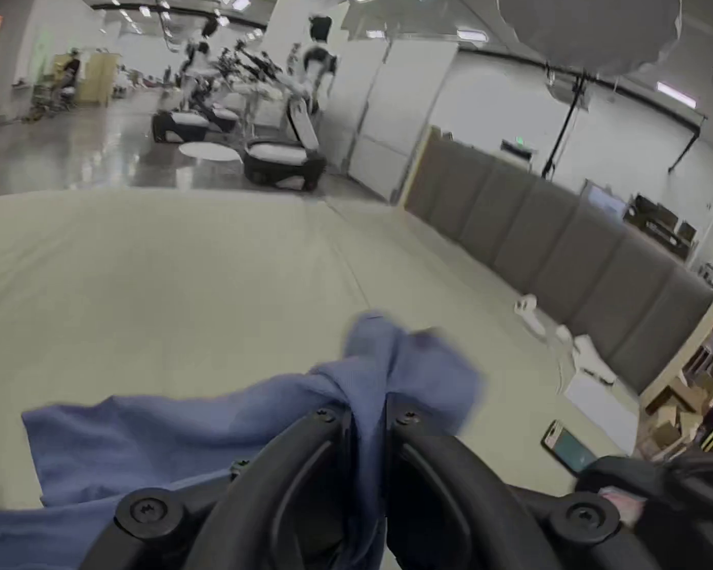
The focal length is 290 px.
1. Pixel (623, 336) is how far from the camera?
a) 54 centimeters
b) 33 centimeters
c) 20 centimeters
a
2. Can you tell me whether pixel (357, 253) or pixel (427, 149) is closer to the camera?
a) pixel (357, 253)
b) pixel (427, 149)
a
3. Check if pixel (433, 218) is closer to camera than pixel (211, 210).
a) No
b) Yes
a
